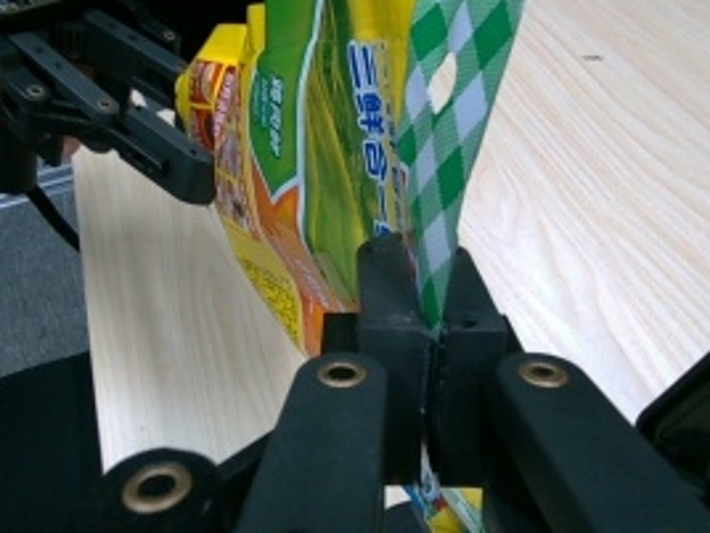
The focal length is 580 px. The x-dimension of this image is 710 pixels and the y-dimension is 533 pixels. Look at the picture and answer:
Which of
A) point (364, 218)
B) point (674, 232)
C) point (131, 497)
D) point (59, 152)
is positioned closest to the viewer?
point (131, 497)

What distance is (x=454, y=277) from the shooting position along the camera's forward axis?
93 mm

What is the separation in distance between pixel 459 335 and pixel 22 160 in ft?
0.861

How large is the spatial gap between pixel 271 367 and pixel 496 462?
0.228 m

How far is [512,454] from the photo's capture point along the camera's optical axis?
66 mm

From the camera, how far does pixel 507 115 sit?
39.2 cm

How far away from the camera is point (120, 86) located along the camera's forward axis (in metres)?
0.252

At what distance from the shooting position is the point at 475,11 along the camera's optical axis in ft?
0.230

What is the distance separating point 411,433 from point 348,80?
6.3cm

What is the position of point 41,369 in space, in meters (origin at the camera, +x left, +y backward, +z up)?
(0.219, -0.404, -0.072)

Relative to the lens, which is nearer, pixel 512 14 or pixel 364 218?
pixel 512 14

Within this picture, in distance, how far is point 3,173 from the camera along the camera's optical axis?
0.893ft

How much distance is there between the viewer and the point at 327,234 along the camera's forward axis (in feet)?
0.481

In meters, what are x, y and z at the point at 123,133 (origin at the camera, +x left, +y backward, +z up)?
(0.085, -0.209, 0.049)

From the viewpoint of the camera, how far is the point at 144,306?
32.0cm

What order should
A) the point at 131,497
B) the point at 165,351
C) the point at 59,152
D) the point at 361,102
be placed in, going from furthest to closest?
the point at 165,351 > the point at 59,152 > the point at 361,102 > the point at 131,497

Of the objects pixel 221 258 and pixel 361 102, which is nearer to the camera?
pixel 361 102

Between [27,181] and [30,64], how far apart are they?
0.090 meters

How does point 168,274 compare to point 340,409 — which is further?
point 168,274

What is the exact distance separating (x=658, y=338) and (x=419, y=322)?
0.254 meters

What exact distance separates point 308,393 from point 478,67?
0.045 metres

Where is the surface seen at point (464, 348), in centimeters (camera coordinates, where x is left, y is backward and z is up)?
(-1.5, -7.9, -1.1)

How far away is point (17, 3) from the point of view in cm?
21.0
